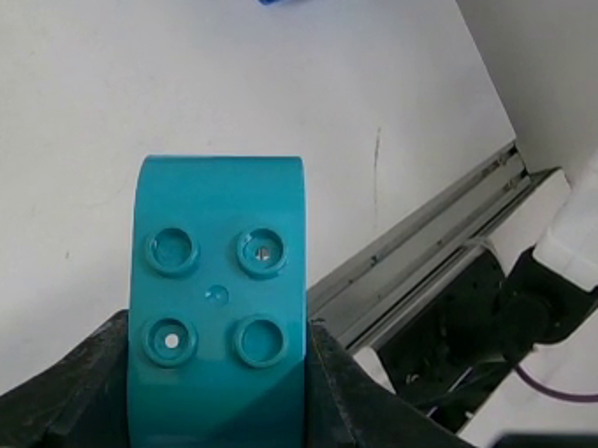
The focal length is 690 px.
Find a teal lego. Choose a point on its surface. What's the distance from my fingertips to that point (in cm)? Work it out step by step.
Where the fingertips would meet: at (219, 333), depth ~ 14.9 cm
Teal lego: at (218, 329), depth ~ 12.5 cm
Forward = object depth - fingertip depth = 12.5 - 14.9 = -2.4 cm
Right of the fingertips ~ 0.1 cm
Down from the fingertips ~ -0.3 cm
Straight-line distance = sqrt(forward**2 + right**2 + down**2) = sqrt((-2.4)**2 + 0.1**2 + (-0.3)**2) = 2.4 cm
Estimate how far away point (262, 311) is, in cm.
12.6
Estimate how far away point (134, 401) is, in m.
0.12
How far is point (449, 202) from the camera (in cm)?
70.2
